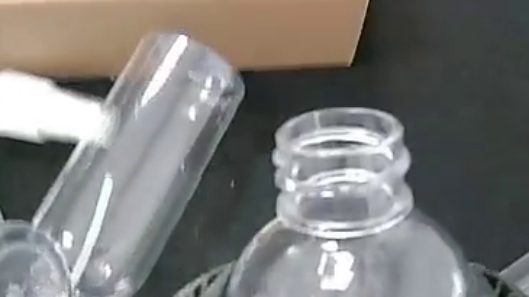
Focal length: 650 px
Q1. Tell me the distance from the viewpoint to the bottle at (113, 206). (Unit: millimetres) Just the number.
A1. 227

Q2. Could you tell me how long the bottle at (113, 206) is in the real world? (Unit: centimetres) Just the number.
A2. 9.3

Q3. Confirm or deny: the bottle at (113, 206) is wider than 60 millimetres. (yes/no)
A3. no

